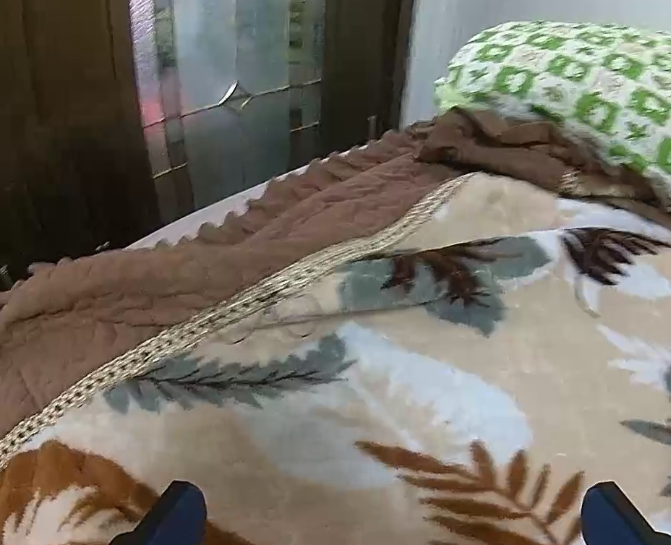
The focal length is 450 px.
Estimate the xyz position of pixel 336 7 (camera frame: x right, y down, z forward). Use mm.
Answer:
(-14, -515, 746)

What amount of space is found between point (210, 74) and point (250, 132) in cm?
14.5

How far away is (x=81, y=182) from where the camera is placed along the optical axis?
591 millimetres

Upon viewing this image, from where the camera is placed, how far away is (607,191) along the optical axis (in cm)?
35.6

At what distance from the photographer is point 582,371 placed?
23.4 cm

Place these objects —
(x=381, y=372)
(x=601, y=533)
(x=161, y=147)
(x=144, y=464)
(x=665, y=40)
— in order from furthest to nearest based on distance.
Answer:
1. (x=161, y=147)
2. (x=665, y=40)
3. (x=381, y=372)
4. (x=144, y=464)
5. (x=601, y=533)

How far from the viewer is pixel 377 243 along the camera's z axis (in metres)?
0.278

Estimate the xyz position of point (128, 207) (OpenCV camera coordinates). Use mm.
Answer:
(-338, -117, 669)

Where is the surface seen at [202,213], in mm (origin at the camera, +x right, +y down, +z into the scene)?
(-118, -55, 384)

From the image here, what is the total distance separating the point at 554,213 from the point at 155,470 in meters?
0.333

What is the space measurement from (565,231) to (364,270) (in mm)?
165

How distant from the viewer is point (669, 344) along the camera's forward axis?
0.254 m

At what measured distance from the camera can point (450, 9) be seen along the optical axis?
0.869 meters

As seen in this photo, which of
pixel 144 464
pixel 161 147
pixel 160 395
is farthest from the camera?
pixel 161 147

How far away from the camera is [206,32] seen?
62.1 cm

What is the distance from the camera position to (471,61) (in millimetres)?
475

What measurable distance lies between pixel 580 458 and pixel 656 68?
0.431m

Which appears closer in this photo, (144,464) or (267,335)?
(144,464)

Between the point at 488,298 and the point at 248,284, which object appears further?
the point at 488,298

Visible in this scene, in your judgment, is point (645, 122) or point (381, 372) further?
point (645, 122)

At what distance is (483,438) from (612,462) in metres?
0.075

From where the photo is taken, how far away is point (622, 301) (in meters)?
0.288

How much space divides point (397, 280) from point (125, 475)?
0.174 meters
